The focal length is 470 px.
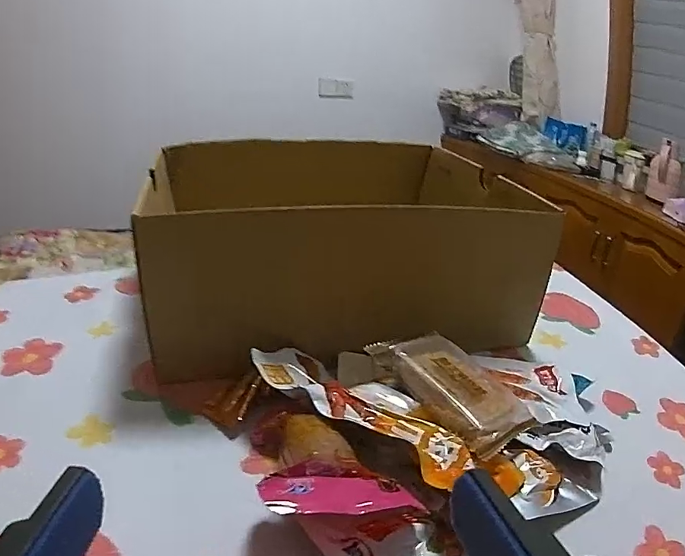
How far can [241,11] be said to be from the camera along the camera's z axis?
182.9cm

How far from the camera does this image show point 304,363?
0.293 m

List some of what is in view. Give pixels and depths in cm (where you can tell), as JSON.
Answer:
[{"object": "wooden sideboard", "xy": [626, 242], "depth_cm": 133.7}, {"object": "clear-wrapped biscuit pack", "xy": [459, 382]}, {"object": "open cardboard box", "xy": [345, 280], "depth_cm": 29.9}, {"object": "pink packet", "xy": [329, 494], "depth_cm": 18.1}, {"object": "flowered tablecloth", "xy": [101, 371], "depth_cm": 30.5}]

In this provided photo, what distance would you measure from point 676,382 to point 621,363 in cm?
6.3

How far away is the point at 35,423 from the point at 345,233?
0.236 meters

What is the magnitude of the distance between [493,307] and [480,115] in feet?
6.588

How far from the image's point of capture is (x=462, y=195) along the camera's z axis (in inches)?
18.37

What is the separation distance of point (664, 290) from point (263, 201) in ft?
4.233

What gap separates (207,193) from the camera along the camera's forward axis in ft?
1.559

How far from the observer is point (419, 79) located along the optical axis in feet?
7.320

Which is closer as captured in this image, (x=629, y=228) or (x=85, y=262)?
(x=85, y=262)

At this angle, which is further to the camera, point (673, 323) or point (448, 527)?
point (673, 323)

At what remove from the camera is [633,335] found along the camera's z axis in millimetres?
420

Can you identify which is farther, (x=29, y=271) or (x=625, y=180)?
(x=625, y=180)

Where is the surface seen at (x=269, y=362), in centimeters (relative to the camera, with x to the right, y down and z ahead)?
(-4.4, 5.1, 27.5)

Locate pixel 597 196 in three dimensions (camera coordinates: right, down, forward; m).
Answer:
(0.893, -0.307, 1.444)

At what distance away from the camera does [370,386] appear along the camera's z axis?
0.281m

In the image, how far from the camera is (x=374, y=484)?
193 mm
